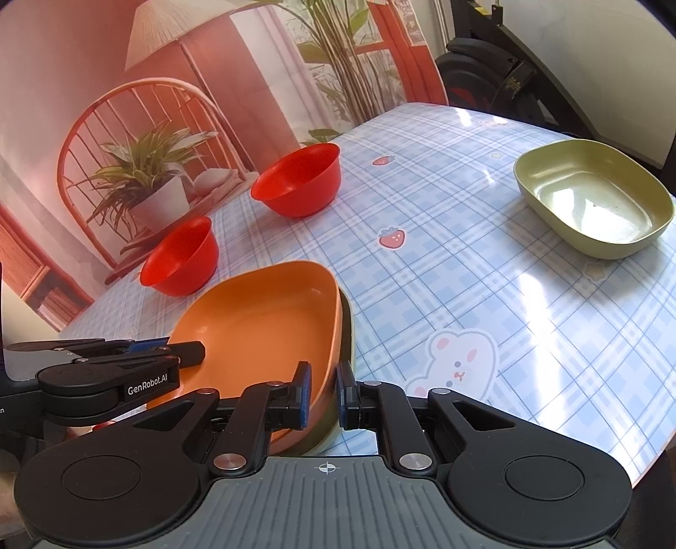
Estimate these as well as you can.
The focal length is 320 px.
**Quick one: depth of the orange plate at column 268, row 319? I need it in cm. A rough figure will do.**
22

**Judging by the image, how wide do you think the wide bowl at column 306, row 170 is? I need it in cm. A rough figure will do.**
9

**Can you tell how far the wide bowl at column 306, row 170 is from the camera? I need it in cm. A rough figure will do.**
40

